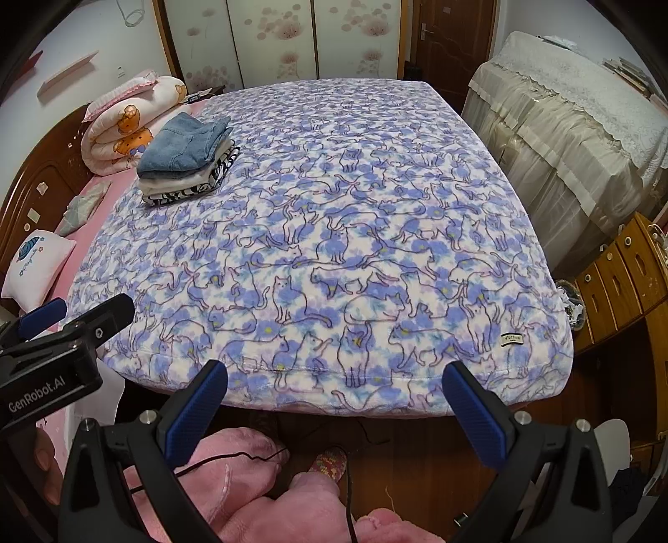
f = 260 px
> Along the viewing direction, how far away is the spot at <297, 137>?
80.8cm
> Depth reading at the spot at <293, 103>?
103.5cm
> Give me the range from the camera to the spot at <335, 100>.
100.9cm
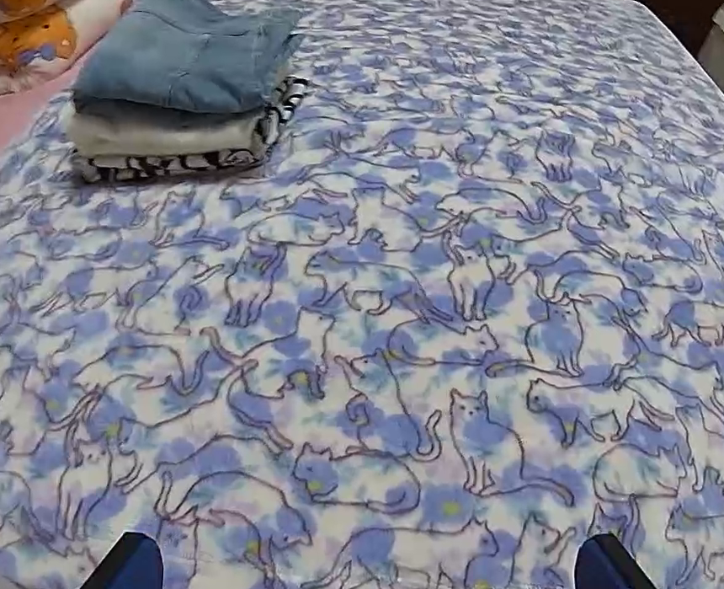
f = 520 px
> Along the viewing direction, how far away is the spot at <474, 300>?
52.9cm
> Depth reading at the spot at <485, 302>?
52.9cm
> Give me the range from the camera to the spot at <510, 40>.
98.3cm
